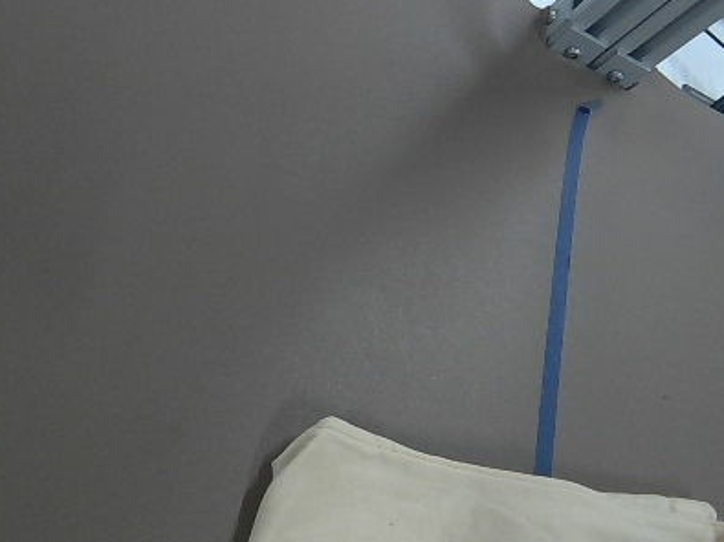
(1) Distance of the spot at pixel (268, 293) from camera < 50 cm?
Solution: yes
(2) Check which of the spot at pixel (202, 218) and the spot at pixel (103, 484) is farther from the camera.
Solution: spot at pixel (202, 218)
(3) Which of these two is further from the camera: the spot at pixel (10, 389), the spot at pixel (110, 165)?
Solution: spot at pixel (110, 165)
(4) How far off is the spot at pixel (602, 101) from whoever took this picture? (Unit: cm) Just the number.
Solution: 52.2
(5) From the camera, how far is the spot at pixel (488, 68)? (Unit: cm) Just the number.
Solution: 48.8
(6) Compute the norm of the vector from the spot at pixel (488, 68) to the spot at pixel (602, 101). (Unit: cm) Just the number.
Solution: 8.3
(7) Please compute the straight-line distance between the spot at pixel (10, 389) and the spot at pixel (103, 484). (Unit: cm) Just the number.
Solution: 4.9
